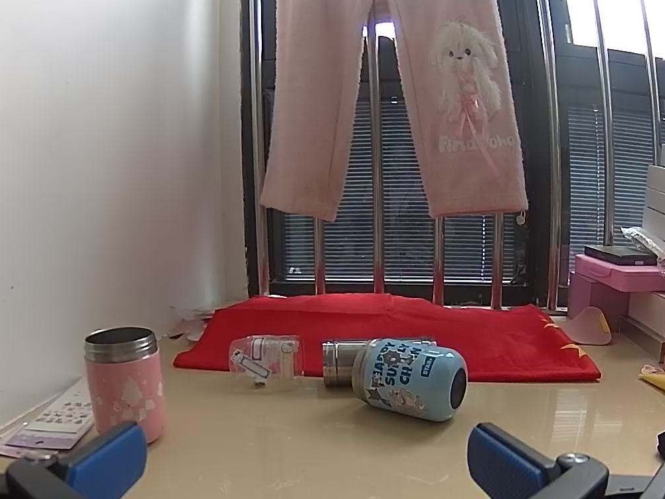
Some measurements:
Tell me the distance between the pink cup at column 124, row 374 and the red cloth at column 519, row 344. [cm] Return JSON.

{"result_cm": 61.0}

Is the breadth of the blue cup at column 408, row 376 smaller than 14 cm? Return JSON.

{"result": true}

Estimate depth: the blue cup at column 408, row 376. [cm] Return JSON.

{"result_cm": 51.6}

How long is the blue cup at column 408, row 376 in actual size in cm? Return JSON.

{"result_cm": 12.8}

